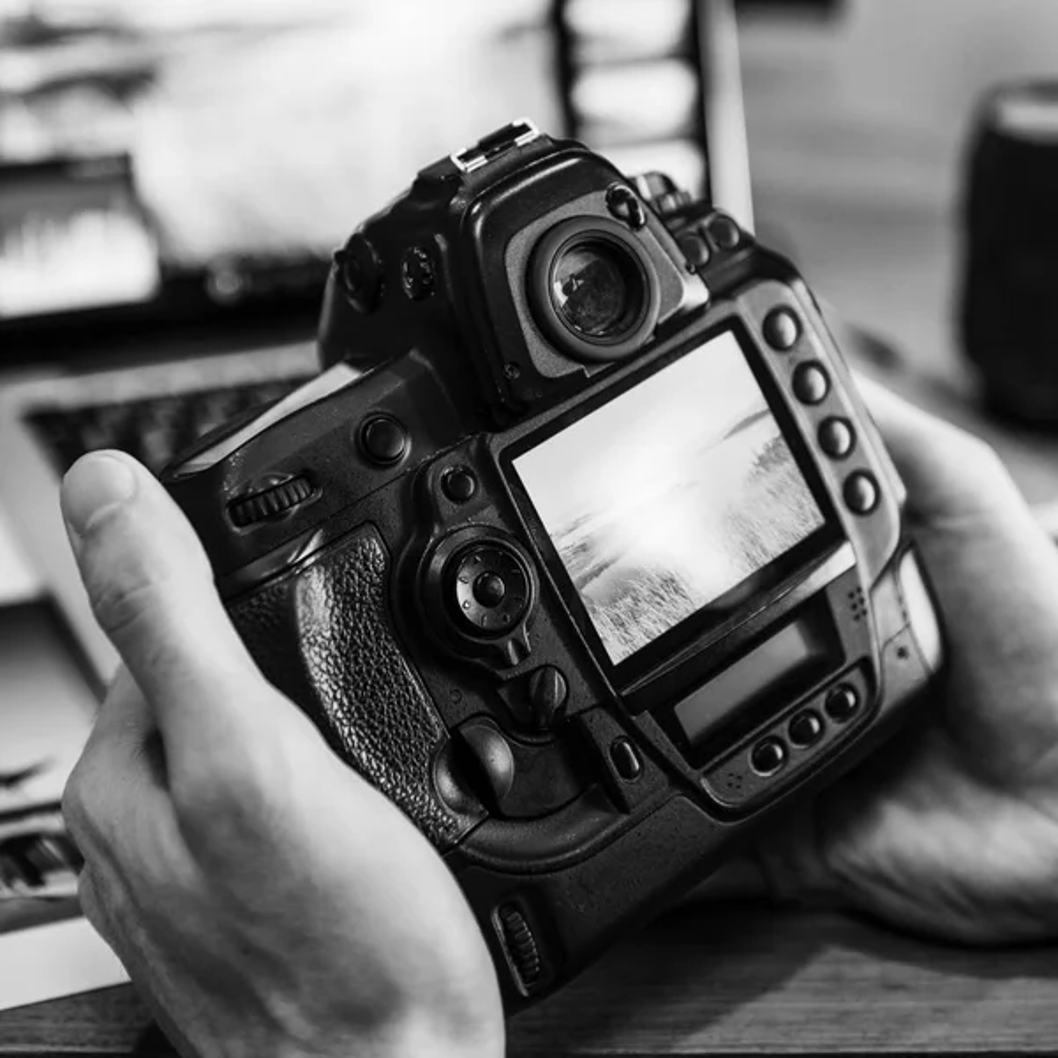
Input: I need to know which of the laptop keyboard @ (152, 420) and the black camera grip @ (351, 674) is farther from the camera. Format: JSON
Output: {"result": "laptop keyboard"}
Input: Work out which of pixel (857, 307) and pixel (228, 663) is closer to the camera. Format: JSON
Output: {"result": "pixel (228, 663)"}
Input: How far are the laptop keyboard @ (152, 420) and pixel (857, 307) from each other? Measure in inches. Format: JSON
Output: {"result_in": 13.3}
